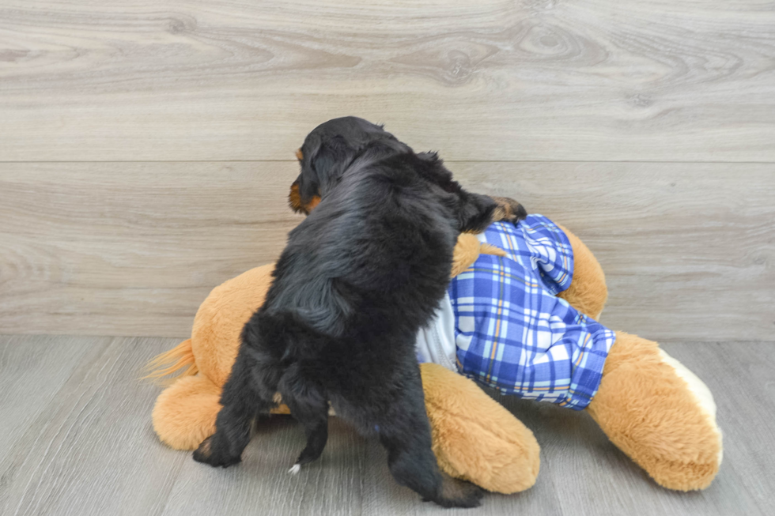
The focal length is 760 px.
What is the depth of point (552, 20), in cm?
72.3
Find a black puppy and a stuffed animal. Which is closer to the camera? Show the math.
Black puppy: at (355, 304), depth ≈ 55.7 cm
Stuffed animal: at (498, 349), depth ≈ 62.6 cm
Comparison: 55.7 < 62.6
Answer: black puppy
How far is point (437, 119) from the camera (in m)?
0.759
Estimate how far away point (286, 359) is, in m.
0.566
